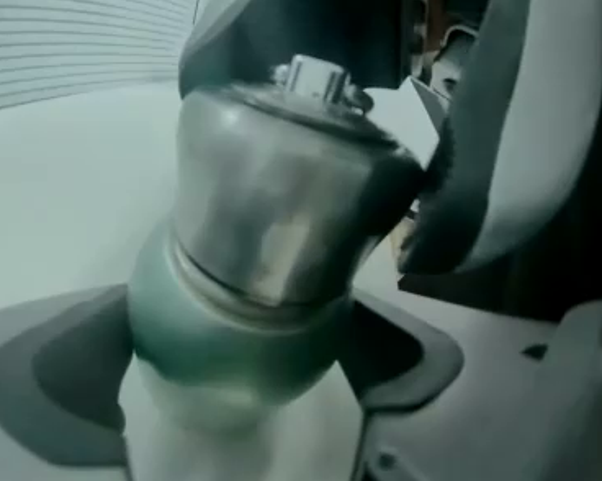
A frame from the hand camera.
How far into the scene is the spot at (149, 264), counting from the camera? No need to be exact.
Approximately 8 centimetres.
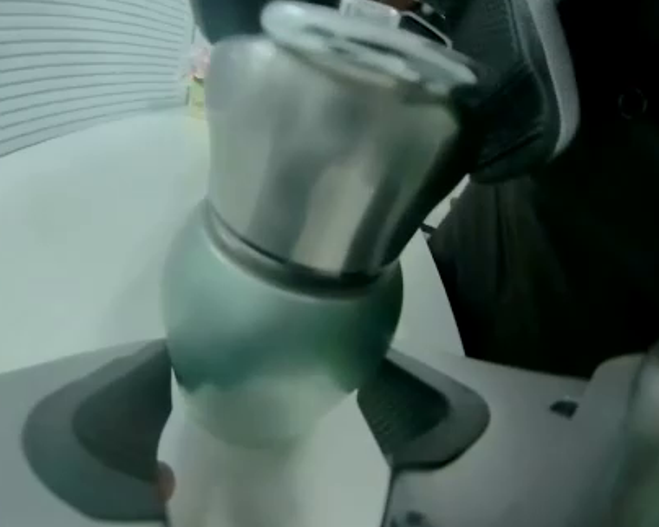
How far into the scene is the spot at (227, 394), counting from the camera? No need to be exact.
Approximately 6 centimetres.
